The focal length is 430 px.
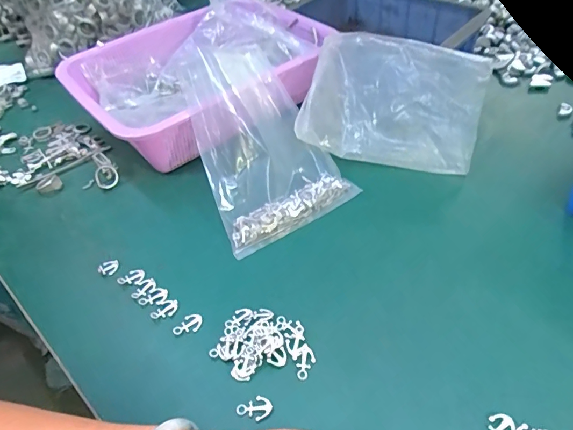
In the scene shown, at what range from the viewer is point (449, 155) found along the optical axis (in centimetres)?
45.3

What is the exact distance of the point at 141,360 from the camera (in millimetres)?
342

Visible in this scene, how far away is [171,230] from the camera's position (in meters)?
0.428

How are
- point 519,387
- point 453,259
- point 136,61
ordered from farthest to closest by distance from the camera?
point 136,61
point 453,259
point 519,387

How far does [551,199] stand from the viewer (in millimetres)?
421

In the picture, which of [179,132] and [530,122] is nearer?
[179,132]

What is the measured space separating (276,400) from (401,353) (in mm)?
101

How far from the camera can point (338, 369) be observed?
1.060 feet

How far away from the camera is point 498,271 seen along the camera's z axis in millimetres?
370

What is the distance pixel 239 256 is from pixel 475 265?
0.214 m

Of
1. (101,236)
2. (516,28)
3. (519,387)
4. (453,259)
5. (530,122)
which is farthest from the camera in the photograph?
(516,28)

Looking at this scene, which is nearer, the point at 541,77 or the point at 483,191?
the point at 483,191

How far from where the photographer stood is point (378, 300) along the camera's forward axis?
0.367 metres

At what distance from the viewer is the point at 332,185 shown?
446mm

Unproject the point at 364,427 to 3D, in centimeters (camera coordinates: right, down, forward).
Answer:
(5.4, 14.5, 29.2)

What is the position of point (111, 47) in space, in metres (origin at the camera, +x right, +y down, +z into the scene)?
(-0.227, -0.218, 0.555)

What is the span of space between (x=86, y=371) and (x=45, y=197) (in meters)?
0.225

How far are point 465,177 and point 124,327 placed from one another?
364 millimetres

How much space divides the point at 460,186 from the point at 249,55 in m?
0.263

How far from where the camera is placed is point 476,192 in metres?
0.437

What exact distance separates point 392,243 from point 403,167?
0.100m

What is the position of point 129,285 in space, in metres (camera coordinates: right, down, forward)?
(-0.141, 0.063, 0.385)
